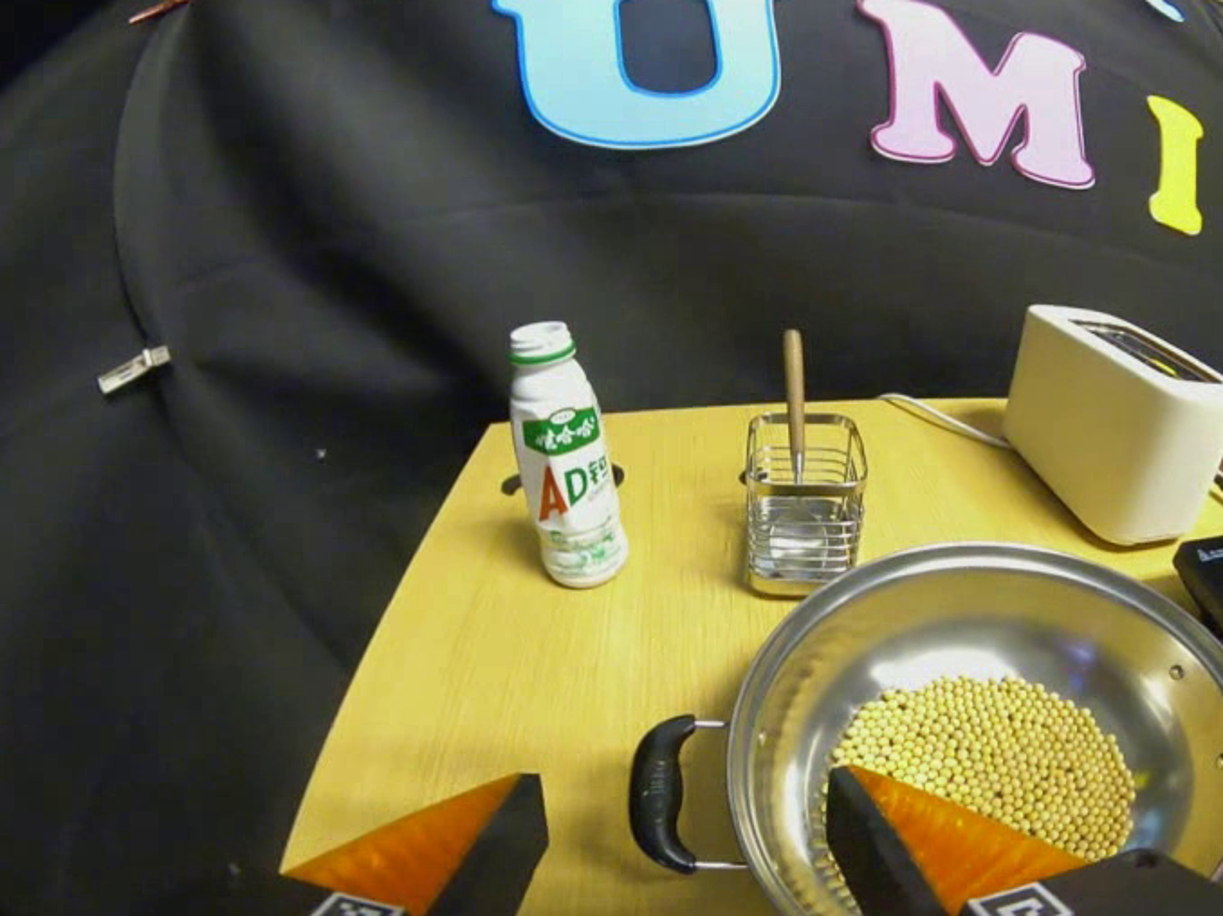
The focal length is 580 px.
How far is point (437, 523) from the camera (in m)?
0.457
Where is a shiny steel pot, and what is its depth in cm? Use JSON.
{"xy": [946, 610], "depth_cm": 30.0}
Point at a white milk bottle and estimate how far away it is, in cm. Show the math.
Location: (554, 403)
Endpoints: (518, 463), (606, 446)
Apparent size = sqrt((606 - 518)^2 + (463 - 446)^2) = 90 px
Actual size ≈ 5.4 cm
Depth = focal length * actual size / apparent size = 580 * 5.4 / 90 = 34.8 cm
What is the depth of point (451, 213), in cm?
51.9
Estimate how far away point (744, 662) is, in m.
0.329
